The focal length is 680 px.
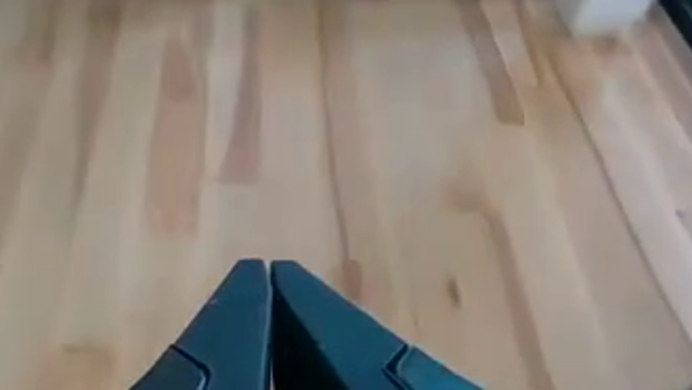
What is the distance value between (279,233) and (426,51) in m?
0.26

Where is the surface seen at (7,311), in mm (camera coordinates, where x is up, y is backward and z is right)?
(-74, -404, -213)

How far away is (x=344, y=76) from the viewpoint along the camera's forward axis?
23.77 inches

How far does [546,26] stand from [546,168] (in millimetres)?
196

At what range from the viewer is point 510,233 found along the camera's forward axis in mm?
516

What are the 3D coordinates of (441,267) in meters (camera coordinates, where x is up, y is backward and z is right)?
(-0.049, -0.486, 0.062)

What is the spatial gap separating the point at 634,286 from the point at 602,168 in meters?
0.11

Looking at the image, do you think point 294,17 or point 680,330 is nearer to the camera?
point 680,330

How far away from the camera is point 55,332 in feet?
1.31

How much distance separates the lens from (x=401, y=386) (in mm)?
69

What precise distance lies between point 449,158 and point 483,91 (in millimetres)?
92

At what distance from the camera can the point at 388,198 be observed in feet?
1.70

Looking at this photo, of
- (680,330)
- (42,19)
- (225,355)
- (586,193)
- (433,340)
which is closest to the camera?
(225,355)

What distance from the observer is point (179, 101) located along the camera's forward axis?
1.813 feet

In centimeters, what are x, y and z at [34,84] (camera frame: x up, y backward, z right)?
(9.3, -53.9, -26.2)

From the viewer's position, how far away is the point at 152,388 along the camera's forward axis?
0.06 metres

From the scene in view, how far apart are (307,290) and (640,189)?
524 mm

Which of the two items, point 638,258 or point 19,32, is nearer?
point 638,258

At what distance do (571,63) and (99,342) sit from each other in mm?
484

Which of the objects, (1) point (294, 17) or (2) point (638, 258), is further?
(1) point (294, 17)

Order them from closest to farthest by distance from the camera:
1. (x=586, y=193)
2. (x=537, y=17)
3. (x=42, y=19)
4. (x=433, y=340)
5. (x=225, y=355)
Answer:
(x=225, y=355)
(x=433, y=340)
(x=586, y=193)
(x=42, y=19)
(x=537, y=17)

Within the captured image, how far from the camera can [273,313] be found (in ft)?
0.29

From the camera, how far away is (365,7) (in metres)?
0.68
